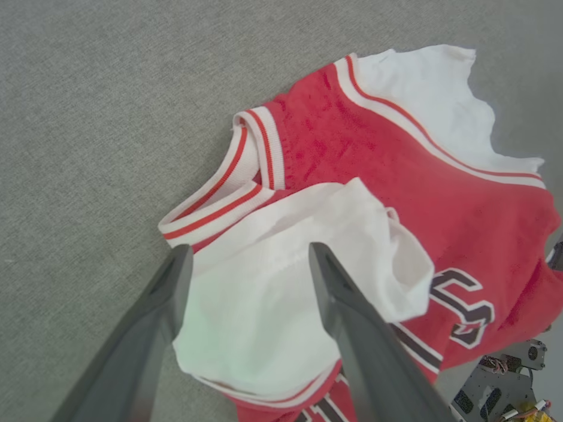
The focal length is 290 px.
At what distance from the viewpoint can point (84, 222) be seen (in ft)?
0.501

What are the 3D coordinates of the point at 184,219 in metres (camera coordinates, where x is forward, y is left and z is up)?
(0.146, 0.049, -0.004)

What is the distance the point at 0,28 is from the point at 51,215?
0.126 meters

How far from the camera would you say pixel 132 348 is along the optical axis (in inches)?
2.43

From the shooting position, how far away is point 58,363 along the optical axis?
14.2 cm

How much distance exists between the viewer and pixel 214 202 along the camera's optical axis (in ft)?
0.495

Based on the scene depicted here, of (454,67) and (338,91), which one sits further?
(454,67)

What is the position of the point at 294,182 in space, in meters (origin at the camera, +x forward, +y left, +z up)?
(0.179, -0.008, 0.017)

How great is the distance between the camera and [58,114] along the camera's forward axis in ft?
0.514

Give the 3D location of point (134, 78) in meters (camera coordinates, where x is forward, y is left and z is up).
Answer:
(0.172, 0.091, 0.082)

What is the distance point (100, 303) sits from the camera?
15.1 cm

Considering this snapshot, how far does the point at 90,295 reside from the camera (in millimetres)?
150

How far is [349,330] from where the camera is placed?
0.072 metres

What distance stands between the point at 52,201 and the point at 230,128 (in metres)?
0.111

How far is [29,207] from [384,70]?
0.248 m

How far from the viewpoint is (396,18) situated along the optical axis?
0.807 ft

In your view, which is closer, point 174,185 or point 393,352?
point 393,352

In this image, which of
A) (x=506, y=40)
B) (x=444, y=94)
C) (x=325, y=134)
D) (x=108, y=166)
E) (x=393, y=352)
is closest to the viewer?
(x=393, y=352)

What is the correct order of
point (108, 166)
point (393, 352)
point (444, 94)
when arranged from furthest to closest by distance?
point (444, 94) > point (108, 166) > point (393, 352)

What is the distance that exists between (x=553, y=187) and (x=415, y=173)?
8.04 inches

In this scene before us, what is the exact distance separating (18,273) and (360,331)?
6.72 inches

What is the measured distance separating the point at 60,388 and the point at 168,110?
16.5 centimetres

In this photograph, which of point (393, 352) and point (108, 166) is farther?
point (108, 166)
